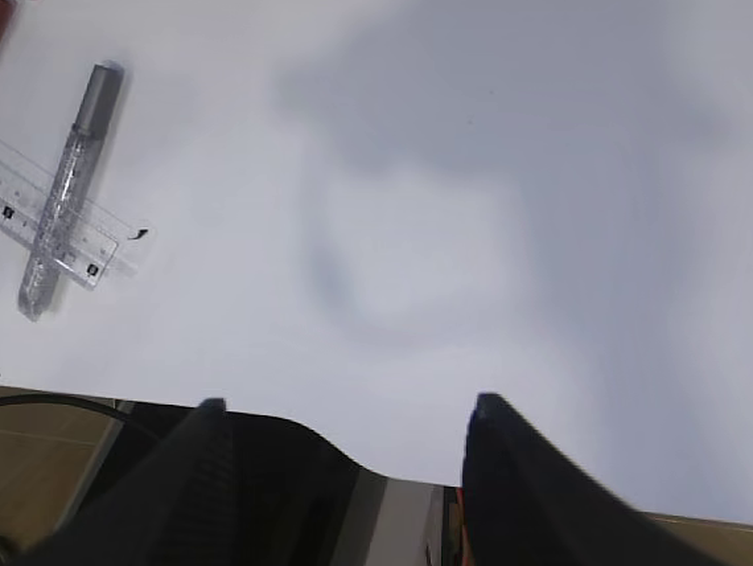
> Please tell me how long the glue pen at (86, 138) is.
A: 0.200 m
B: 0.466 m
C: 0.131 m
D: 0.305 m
C
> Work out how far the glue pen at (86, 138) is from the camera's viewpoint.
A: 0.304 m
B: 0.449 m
A
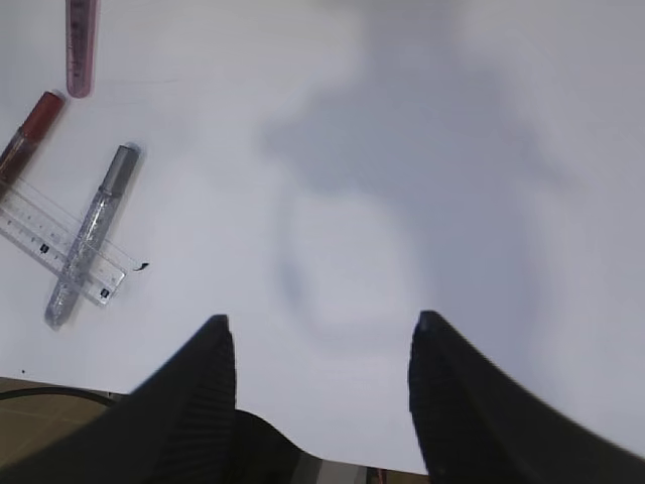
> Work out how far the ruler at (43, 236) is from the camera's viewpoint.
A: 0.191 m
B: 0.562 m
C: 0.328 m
C
